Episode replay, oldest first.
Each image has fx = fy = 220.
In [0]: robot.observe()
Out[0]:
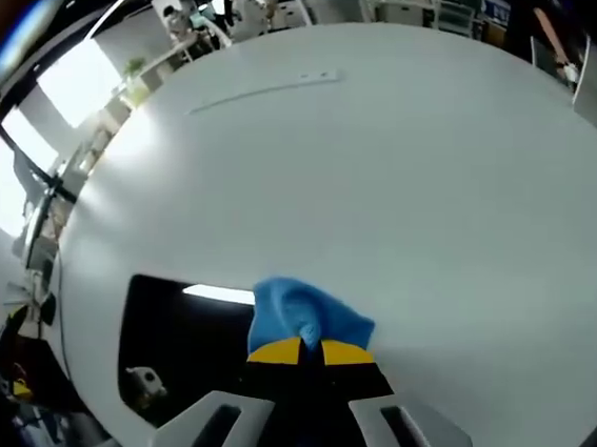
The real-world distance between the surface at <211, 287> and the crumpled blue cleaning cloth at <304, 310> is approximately 9.8 centimetres.
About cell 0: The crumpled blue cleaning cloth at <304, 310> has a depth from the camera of 11.2 centimetres.
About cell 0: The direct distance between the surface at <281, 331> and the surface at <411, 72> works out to 42.6 centimetres.
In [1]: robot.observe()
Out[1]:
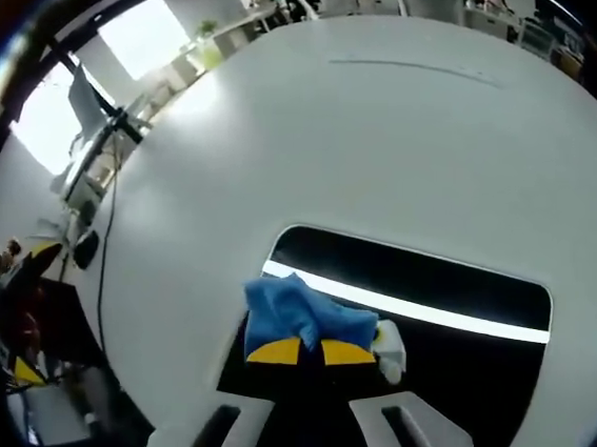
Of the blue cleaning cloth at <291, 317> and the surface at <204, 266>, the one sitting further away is the surface at <204, 266>.
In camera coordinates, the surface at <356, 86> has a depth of 25.7 centimetres.
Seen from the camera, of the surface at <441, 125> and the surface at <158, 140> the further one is the surface at <158, 140>.
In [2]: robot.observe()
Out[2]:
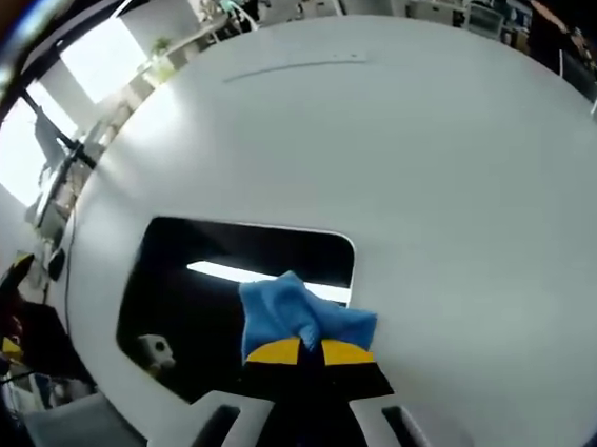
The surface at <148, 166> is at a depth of 29.6 centimetres.
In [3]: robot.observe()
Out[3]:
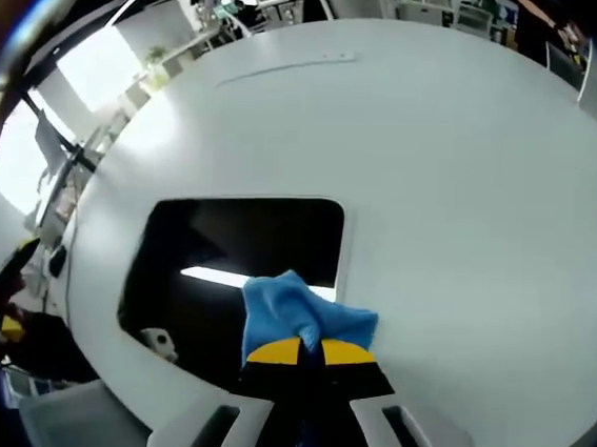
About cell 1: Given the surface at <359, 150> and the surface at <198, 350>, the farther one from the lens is the surface at <359, 150>.
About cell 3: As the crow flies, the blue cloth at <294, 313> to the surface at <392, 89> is 29.7 centimetres.
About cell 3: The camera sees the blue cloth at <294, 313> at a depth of 11.1 centimetres.
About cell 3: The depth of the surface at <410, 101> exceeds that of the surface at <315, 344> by 12.7 centimetres.
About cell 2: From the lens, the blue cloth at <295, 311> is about 11.2 centimetres away.
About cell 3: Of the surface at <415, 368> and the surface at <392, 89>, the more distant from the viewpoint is the surface at <392, 89>.
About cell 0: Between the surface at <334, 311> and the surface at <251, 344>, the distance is 5.3 centimetres.
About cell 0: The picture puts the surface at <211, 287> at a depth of 17.2 centimetres.
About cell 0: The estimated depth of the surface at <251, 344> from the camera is 11.6 centimetres.
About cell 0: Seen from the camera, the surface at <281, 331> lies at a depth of 11.1 centimetres.
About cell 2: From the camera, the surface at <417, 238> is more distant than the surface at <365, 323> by 3.6 centimetres.
